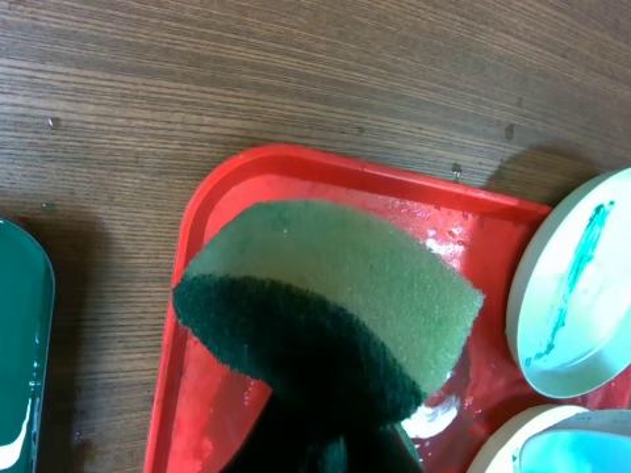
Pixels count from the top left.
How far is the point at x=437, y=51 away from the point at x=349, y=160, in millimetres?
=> 92
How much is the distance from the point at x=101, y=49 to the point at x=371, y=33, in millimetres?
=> 132
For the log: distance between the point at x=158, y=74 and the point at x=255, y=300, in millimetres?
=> 160
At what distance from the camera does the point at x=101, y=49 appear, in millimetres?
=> 181
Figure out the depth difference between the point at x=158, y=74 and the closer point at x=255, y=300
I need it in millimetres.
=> 123
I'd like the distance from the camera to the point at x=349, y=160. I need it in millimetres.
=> 216
